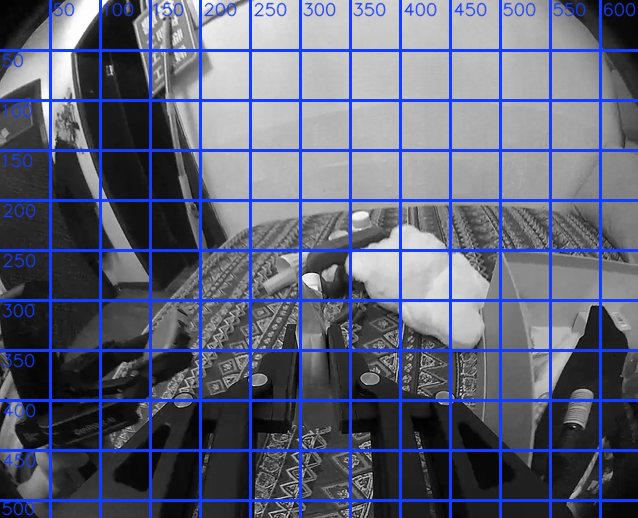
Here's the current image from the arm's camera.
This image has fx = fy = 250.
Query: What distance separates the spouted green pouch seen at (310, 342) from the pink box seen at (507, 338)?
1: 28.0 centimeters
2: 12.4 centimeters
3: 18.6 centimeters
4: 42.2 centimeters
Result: 3
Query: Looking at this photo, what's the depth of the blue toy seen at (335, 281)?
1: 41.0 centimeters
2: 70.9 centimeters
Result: 1
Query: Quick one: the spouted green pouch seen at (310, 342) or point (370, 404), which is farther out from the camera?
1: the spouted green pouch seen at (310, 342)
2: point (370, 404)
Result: 1
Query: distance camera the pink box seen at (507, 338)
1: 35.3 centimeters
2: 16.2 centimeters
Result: 2
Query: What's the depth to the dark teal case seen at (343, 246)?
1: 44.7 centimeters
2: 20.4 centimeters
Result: 1
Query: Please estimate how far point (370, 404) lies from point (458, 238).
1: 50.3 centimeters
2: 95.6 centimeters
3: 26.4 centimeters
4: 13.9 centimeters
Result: 1
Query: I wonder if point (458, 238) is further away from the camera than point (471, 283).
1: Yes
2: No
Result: 1
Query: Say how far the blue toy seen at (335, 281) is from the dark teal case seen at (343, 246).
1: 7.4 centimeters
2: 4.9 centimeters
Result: 1
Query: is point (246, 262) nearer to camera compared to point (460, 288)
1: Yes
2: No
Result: 2
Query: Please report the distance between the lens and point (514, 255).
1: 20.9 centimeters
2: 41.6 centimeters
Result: 1
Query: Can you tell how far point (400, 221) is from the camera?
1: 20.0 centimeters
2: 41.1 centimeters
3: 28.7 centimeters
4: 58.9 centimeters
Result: 4
